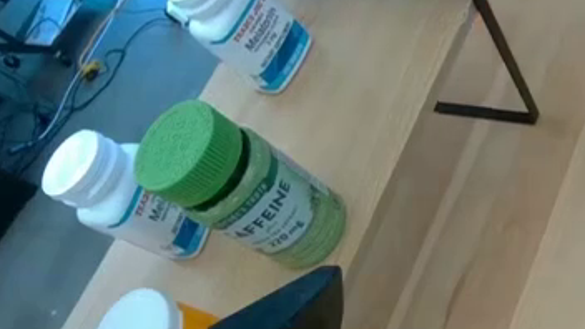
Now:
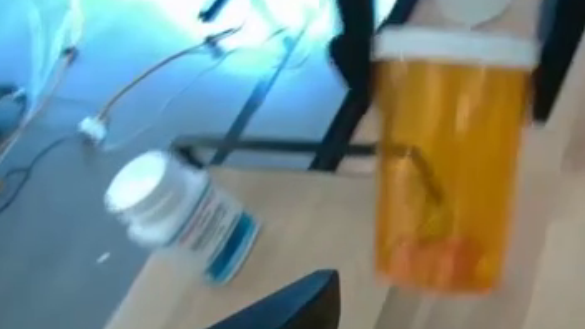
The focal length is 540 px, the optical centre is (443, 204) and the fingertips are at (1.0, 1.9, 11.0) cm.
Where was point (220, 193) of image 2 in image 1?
[272, 3]
